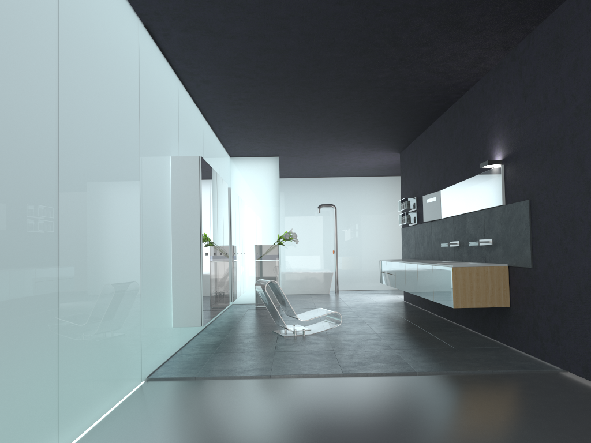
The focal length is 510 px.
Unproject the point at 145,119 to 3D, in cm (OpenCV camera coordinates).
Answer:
(-162, -123, 555)

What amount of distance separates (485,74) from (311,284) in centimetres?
948

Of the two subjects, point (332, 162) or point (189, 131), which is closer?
point (189, 131)

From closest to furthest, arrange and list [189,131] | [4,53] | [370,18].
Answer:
[4,53] < [370,18] < [189,131]

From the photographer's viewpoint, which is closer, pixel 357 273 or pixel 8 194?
pixel 8 194

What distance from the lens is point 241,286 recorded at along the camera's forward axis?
11.5m

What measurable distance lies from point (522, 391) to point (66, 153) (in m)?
4.32

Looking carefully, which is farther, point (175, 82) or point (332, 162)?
point (332, 162)

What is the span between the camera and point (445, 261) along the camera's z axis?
29.8ft

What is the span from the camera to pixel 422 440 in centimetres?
352

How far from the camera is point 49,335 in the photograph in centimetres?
327

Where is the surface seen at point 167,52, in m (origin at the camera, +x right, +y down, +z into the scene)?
(-1.57, -2.22, 6.30)

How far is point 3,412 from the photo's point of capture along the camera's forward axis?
2736 mm

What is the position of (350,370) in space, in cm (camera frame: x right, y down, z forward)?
(60, 149, 554)

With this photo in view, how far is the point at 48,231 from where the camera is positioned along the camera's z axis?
3.29 m

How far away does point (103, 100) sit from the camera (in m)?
4.29

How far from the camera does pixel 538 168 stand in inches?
230

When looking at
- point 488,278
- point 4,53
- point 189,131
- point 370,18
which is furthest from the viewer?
point 189,131

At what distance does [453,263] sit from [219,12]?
4949 mm

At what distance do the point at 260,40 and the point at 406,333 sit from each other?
15.7 ft

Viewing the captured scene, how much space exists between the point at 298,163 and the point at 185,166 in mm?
7923

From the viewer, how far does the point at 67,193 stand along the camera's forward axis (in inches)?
141

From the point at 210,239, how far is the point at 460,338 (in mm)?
3877
